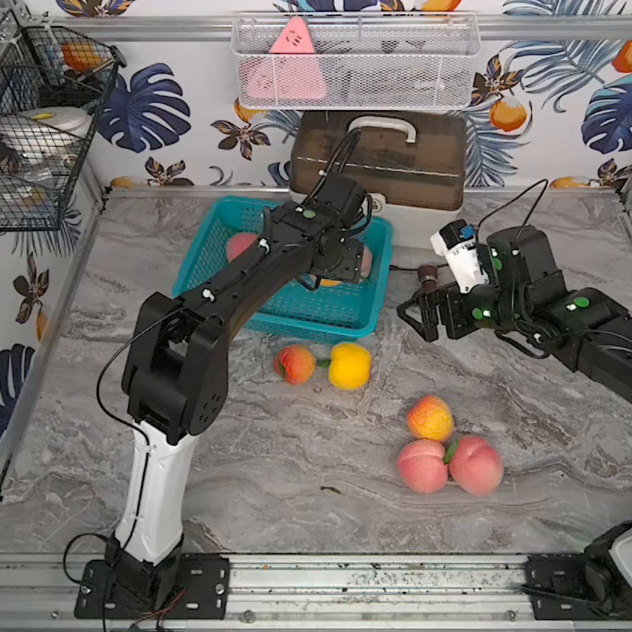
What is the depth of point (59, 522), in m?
0.818
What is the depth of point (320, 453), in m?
0.883
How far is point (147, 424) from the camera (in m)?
0.577
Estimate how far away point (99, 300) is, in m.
1.062
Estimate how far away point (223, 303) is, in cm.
56.8
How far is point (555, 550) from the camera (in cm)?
79.7
